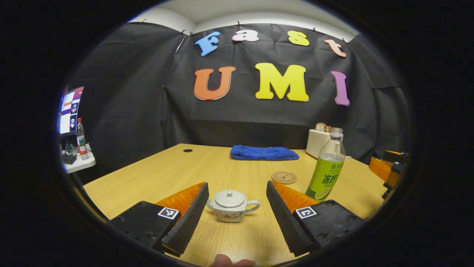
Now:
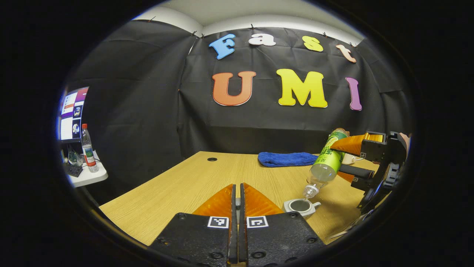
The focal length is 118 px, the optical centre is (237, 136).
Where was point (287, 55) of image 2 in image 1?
[268, 50]
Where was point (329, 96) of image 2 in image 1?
[311, 90]
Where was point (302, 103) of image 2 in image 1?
[280, 96]
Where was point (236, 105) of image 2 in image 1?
[214, 99]
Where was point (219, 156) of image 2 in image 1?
[195, 148]
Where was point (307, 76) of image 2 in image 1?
[288, 70]
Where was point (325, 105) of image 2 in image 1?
[306, 99]
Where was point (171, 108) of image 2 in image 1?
[156, 104]
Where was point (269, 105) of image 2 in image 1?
[246, 99]
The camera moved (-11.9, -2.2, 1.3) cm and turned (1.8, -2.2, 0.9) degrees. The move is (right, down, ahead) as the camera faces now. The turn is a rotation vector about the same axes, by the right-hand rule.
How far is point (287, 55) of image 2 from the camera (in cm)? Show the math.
Match in image 1: (268, 50)
Lens distortion: too large to triangulate
Estimated depth: about 60.0 cm
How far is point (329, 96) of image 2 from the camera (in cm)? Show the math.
Match in image 1: (311, 90)
Lens distortion: too large to triangulate
Estimated depth: about 55.6 cm
